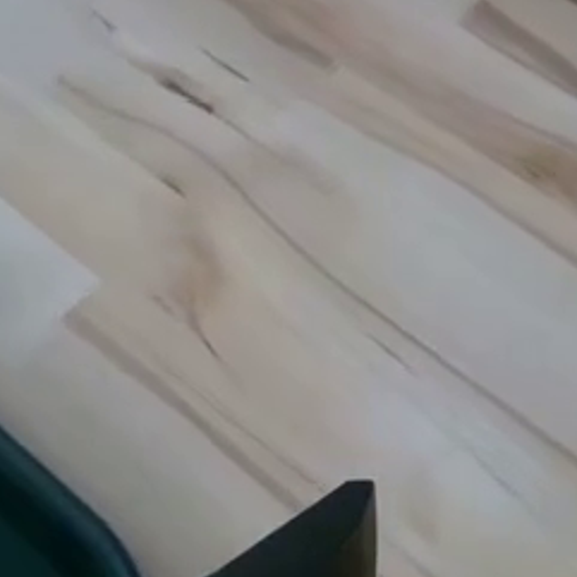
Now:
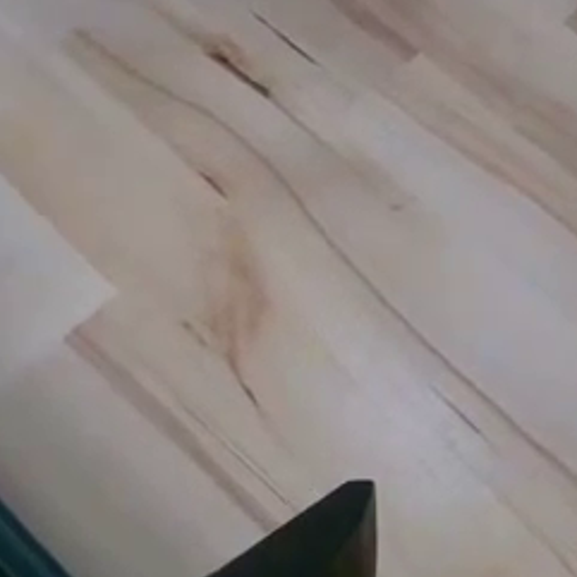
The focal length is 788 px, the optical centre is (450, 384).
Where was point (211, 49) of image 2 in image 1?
[164, 79]
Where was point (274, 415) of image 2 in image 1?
[231, 362]
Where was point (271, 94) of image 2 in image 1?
[214, 110]
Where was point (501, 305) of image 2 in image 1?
[413, 256]
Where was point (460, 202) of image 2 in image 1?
[375, 178]
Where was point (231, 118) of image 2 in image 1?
[183, 133]
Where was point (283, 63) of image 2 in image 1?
[223, 84]
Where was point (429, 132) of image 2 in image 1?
[347, 125]
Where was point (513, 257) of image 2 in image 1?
[421, 217]
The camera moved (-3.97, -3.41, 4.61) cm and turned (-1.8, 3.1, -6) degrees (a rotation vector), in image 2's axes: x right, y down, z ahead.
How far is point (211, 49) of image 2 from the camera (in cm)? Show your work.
Match in image 1: (164, 79)
Lens distortion: small
With the camera's turn undone = (164, 79) rotated by (1.8, -3.1, 6) degrees = (147, 12)
Disparity in x = 147 − 211 = -64 px
Pixels from centre = 147 − 450 = -303 px
Depth = (focal length × move right − pixels from centre × move ahead) / disparity = (788 × (-3.97) − (-303) × 4.61) / (-64) = (-3128.36 − (-1396.83)) / (-64) = -1731.53 / (-64) = 27.1 cm
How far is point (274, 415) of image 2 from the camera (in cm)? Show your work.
Match in image 1: (231, 362)
Lens distortion: small
With the camera's turn undone = (231, 362) rotated by (1.8, -3.1, 6) degrees = (189, 311)
Disparity in y = 311 − 415 = -104 px
Pixels from centre = 311 − 384 = -73 px
Depth = (focal length × move down − pixels from centre × move ahead) / disparity = (788 × (-3.41) − (-73) × 4.61) / (-104) = (-2687.08 − (-336.53)) / (-104) = -2350.55 / (-104) = 22.6 cm
